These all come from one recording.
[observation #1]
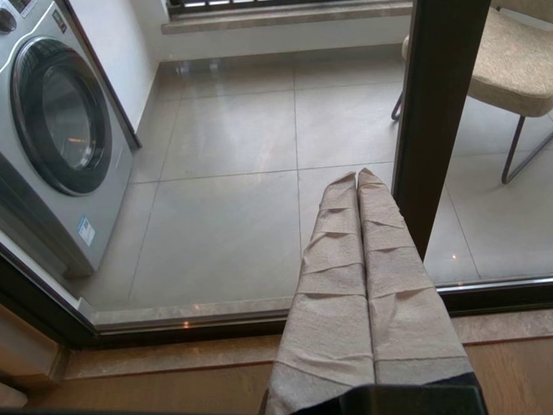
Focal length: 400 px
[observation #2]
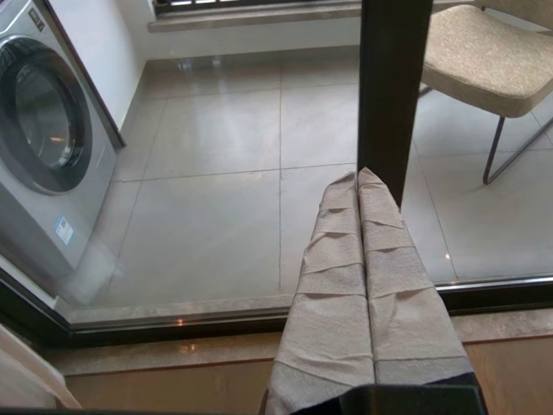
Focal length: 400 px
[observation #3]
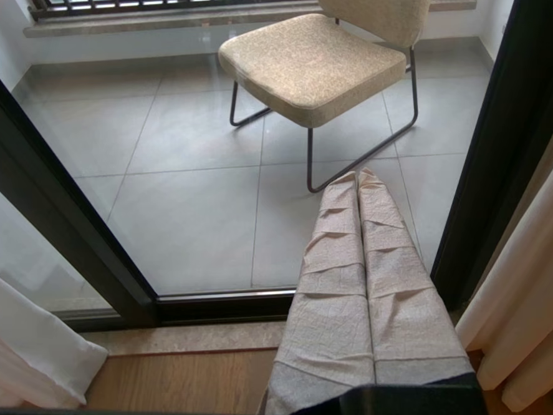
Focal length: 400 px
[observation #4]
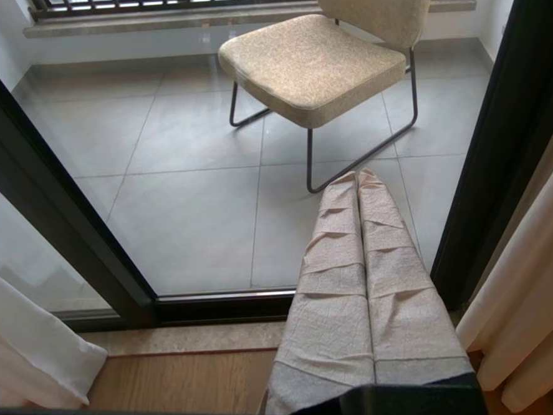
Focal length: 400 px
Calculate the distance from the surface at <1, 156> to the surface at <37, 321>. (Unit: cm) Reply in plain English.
A straight line from the surface at <1, 156> to the surface at <37, 321> would be 37.7 centimetres long.
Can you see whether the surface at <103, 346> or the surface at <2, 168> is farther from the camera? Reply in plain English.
Of the two, the surface at <103, 346> and the surface at <2, 168>, the farther is the surface at <103, 346>.
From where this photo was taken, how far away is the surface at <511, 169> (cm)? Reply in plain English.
The surface at <511, 169> sits 72.2 centimetres from the camera.
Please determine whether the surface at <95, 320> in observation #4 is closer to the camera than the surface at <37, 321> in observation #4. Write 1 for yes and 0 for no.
0
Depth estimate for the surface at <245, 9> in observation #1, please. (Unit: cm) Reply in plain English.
The surface at <245, 9> in observation #1 has a depth from the camera of 157.4 centimetres.
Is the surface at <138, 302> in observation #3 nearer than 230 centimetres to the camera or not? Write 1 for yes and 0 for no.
1
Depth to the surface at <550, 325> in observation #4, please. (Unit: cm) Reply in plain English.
The z-distance from the camera to the surface at <550, 325> in observation #4 is 65.1 centimetres.
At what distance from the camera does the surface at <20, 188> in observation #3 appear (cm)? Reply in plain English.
The depth of the surface at <20, 188> in observation #3 is 79.3 centimetres.
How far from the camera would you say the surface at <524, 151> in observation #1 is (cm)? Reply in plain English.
From the look of it, the surface at <524, 151> in observation #1 is 133.3 centimetres from the camera.
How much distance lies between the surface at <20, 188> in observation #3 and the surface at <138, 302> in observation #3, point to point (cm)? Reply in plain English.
Straight-line distance, the surface at <20, 188> in observation #3 to the surface at <138, 302> in observation #3: 43.0 centimetres.
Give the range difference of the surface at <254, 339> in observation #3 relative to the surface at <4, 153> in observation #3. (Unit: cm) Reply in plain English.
The difference in camera distance, the surface at <254, 339> in observation #3 minus the surface at <4, 153> in observation #3, is 39.8 centimetres.
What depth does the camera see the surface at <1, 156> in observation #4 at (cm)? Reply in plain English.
From the lens, the surface at <1, 156> in observation #4 is about 73.8 centimetres away.
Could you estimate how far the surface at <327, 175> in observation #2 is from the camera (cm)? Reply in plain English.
The distance between the lens and the surface at <327, 175> in observation #2 is 135.5 centimetres.
